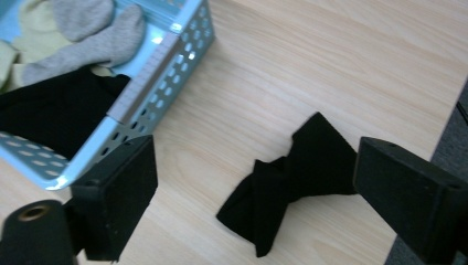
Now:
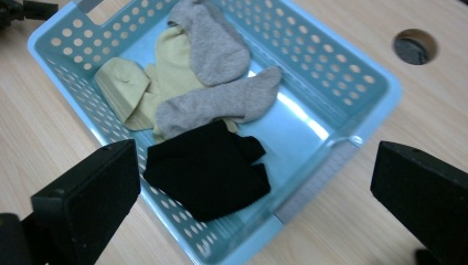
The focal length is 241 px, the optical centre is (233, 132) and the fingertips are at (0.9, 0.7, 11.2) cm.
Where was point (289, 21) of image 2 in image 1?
out of view
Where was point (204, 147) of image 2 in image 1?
[64, 90]
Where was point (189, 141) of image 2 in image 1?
[45, 86]
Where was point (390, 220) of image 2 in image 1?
[267, 115]
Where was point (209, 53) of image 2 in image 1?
[72, 11]
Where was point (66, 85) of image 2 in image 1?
out of view
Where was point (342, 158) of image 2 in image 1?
[164, 46]
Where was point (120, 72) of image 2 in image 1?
out of view
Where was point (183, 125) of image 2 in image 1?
[46, 77]
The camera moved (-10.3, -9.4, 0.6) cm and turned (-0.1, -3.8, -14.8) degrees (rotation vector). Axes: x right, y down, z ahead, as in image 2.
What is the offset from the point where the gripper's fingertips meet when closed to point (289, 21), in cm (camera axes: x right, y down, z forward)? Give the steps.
In image 1: out of view, so can't triangulate
Depth by eye ≈ 23.3 cm
Right of the camera = (x - centre x) · depth / focal length = (289 - 233) · 23.3 / 241 = 5.4 cm
Down from the camera = (y - centre y) · depth / focal length = (21 - 132) · 23.3 / 241 = -10.7 cm
From the fingertips = (right, down, depth) - fingertips = (5.4, -10.7, 23.3) - (0.9, 0.7, 11.2) = (4.5, -11.4, 12.1) cm
If I closed now, would that point be between the fingertips? no
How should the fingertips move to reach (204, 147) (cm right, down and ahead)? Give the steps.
In image 1: (64, 90)
Lens distortion: small
Without the rotation = (64, 90) rotated by (0.1, 3.8, 14.8) degrees = (102, 53)
Shift in x = 102 - 204 = -102 px
Pixels from centre = 102 - 233 = -131 px
Depth = (focal length · move right - pixels from centre · move ahead) / shift = (241 · (-10.3) - (-131) · 0.6) / (-102) = (-2482.3 - (-78.6)) / (-102) = -2403.7 / (-102) = 23.6 cm
Right of the camera = (x - centre x) · depth / focal length = (204 - 233) · 23.6 / 241 = -2.8 cm
Down from the camera = (y - centre y) · depth / focal length = (147 - 132) · 23.6 / 241 = 1.5 cm
From the fingertips = (right, down, depth) - fingertips = (-2.8, 1.5, 23.6) - (0.9, 0.7, 11.2) = (-3.7, 0.8, 12.4) cm
If I closed now, would that point be between the fingertips? no
